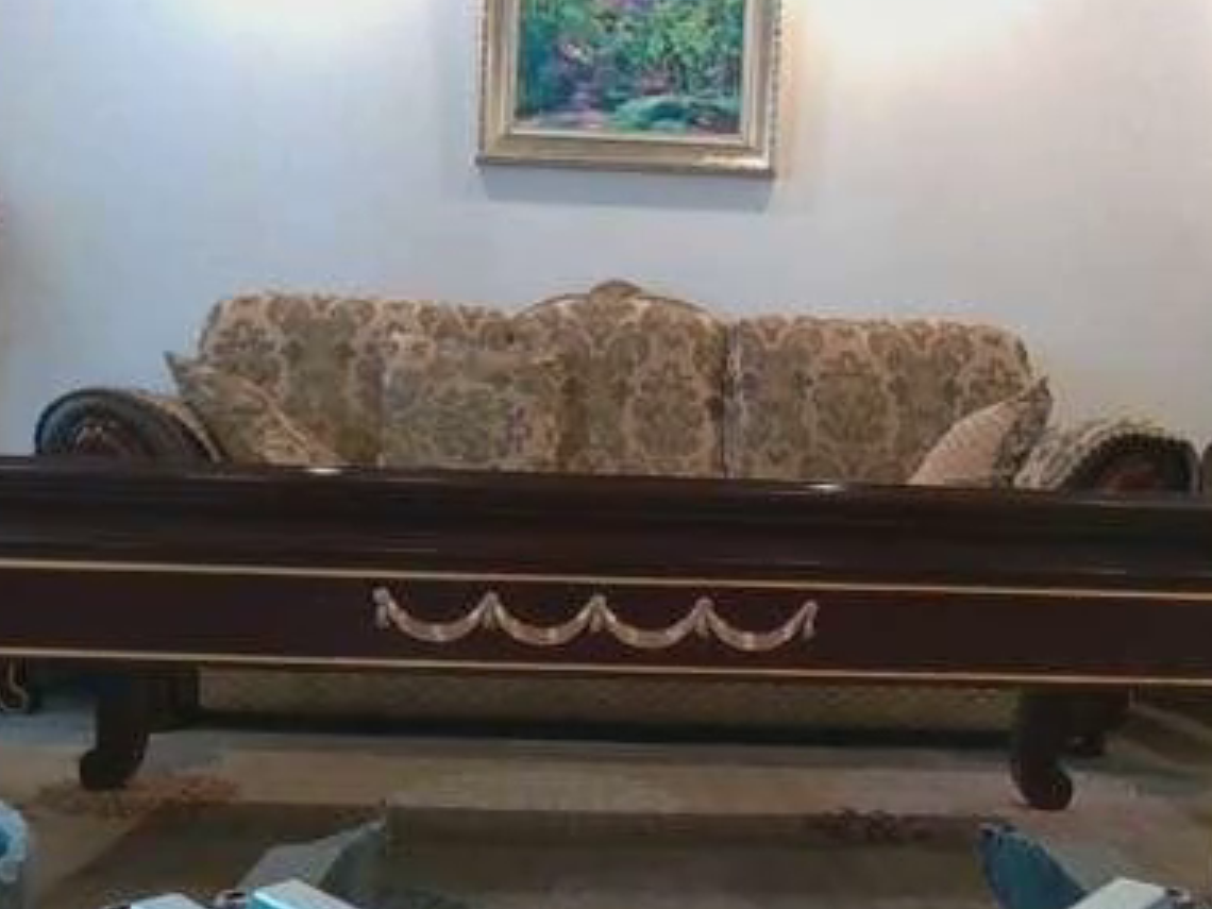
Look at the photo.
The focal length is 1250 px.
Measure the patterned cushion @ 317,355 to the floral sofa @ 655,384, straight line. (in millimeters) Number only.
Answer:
821
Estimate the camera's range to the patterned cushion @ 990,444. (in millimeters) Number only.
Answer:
2695
